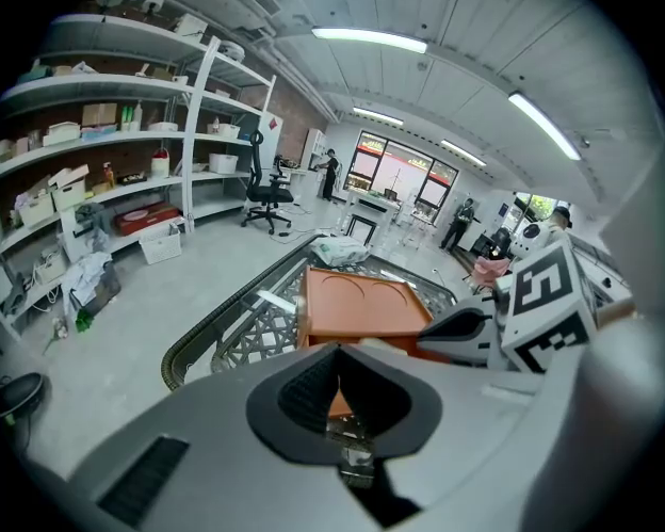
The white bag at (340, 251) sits 46.7 centimeters from the camera.
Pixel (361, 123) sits 404.1 centimeters from the camera.
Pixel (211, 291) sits 102.8 centimeters from the camera.
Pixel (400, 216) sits 481.2 centimeters from the camera.
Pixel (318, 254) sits 47.6 centimeters from the camera.
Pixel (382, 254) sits 256.7 centimeters from the camera.
